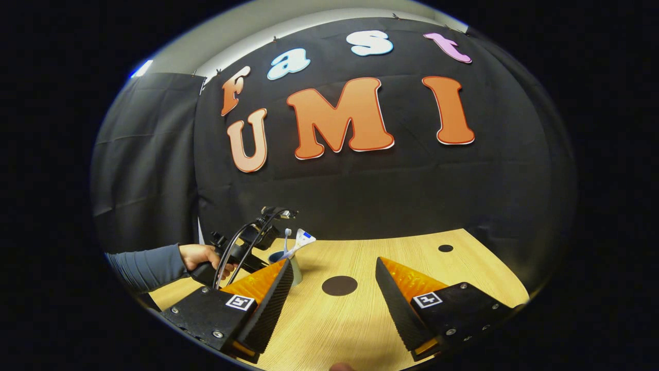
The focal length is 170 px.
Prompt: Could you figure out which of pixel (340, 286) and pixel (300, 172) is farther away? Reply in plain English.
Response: The more distant is pixel (300, 172).

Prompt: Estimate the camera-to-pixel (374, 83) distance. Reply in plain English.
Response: About 44.8 centimeters from the camera.

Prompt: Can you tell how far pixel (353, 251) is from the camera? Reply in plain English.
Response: 53.7 centimeters from the camera.

